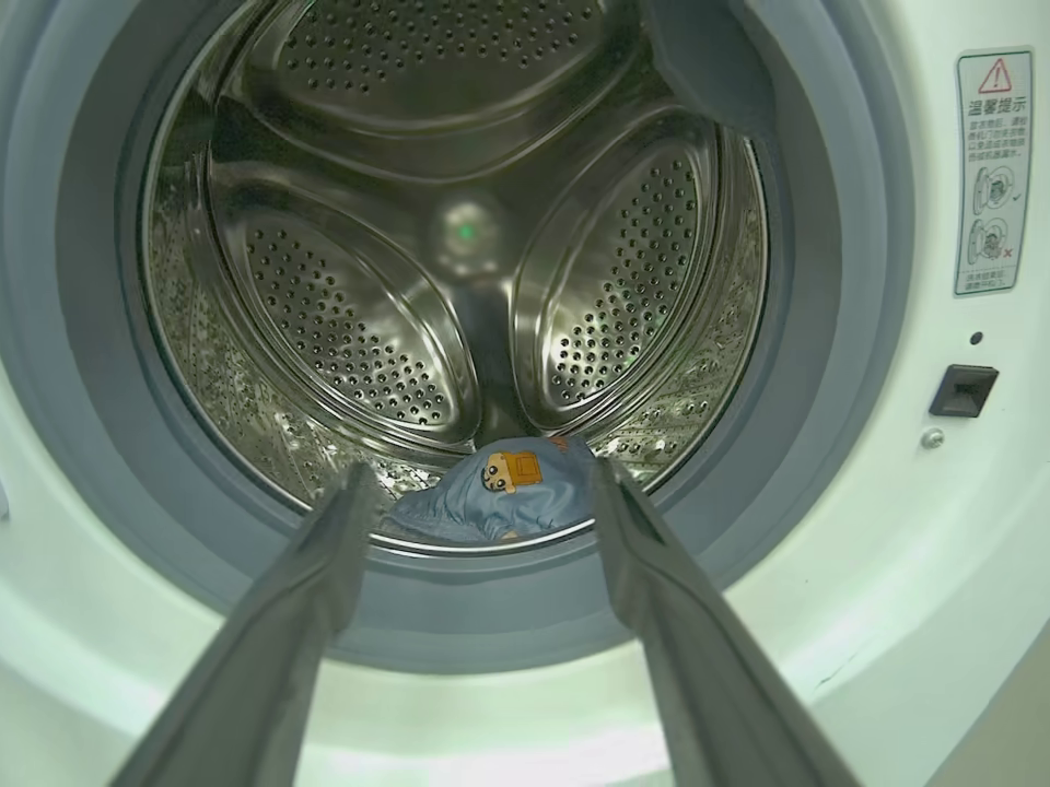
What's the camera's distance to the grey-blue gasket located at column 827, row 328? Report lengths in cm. 20.0 cm
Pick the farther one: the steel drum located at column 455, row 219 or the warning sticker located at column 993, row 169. the steel drum
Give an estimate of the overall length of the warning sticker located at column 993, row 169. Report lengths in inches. 3.2 in
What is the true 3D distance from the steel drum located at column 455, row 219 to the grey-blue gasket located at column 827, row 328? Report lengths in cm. 35.4 cm
